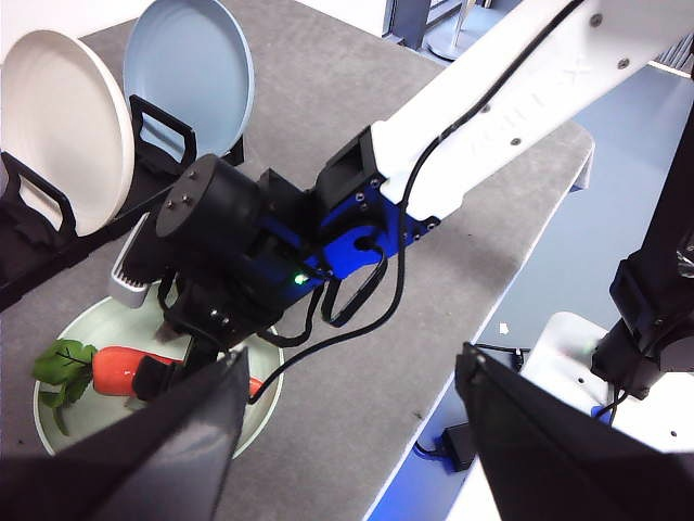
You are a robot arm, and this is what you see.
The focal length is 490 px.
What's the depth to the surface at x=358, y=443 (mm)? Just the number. 428
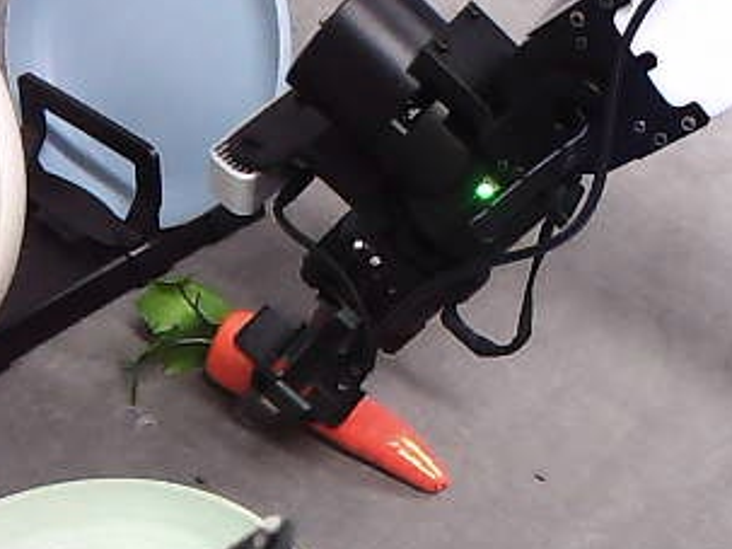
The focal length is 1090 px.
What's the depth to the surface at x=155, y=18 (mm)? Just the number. 659
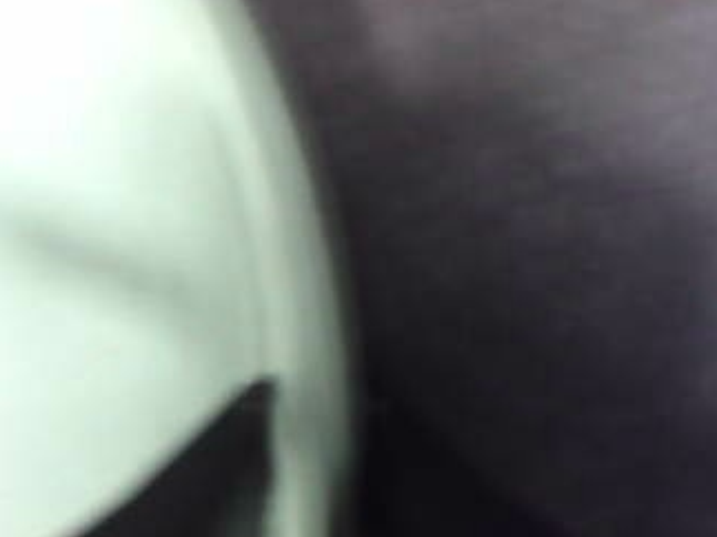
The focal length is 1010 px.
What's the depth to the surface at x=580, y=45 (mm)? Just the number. 111
